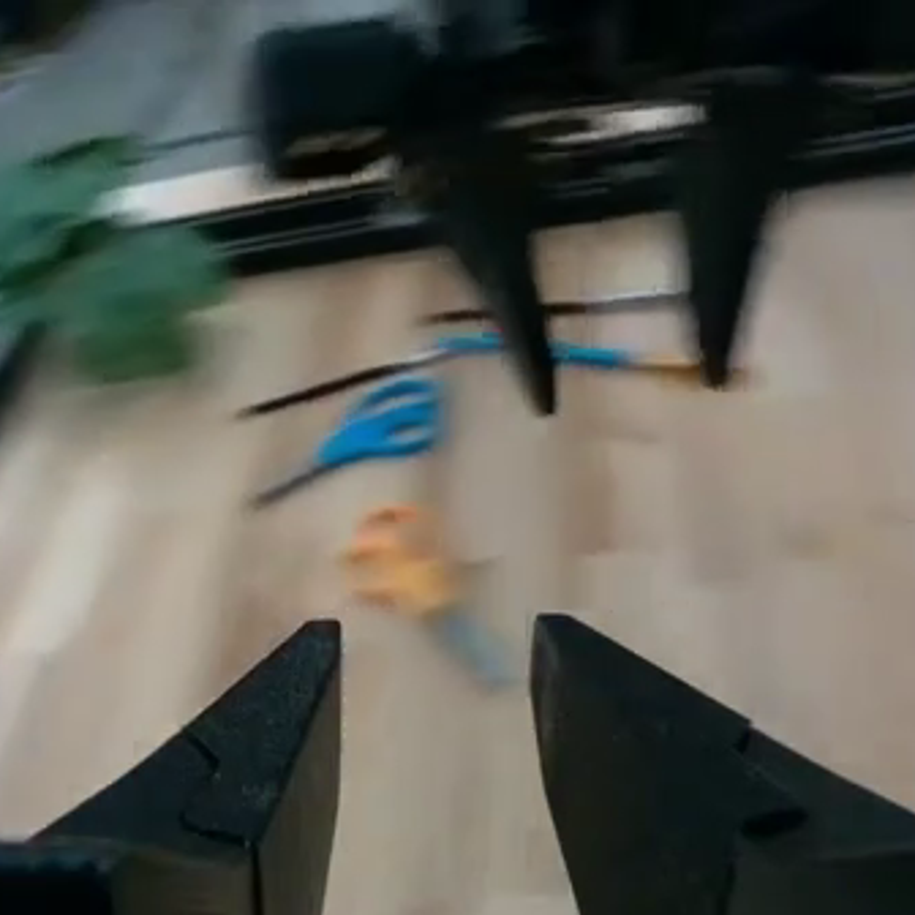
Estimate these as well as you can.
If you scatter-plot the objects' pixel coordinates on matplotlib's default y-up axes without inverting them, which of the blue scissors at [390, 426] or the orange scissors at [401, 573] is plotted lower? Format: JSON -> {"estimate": "the blue scissors"}
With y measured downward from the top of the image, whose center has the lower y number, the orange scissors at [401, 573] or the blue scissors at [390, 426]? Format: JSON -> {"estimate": "the blue scissors"}
